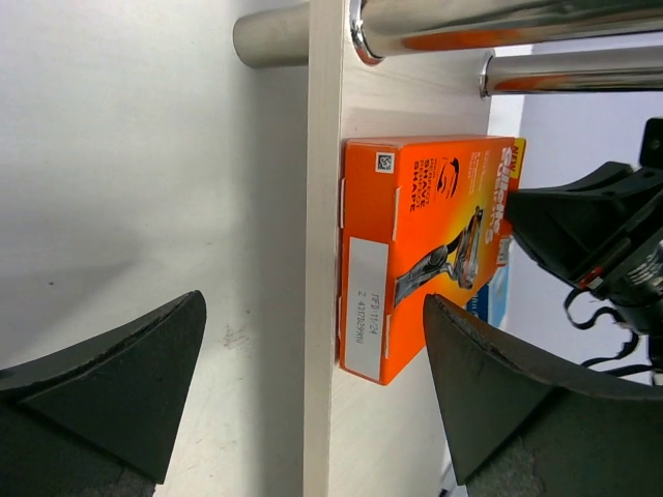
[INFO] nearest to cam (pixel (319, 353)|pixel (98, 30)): pixel (98, 30)
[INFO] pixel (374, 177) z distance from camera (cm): 15
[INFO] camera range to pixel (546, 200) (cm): 30
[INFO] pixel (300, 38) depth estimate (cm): 16
